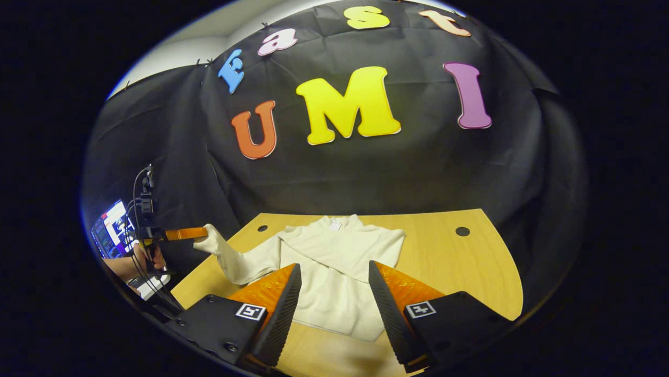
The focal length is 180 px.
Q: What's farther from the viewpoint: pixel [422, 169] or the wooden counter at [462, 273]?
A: pixel [422, 169]
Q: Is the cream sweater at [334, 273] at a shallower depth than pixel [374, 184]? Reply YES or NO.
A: YES
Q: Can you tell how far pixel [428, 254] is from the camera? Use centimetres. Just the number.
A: 41.9
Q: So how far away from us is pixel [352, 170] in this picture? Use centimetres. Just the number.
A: 67.0
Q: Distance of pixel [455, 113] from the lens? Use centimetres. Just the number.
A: 44.1
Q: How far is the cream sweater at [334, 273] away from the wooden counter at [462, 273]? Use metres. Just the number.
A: 0.354
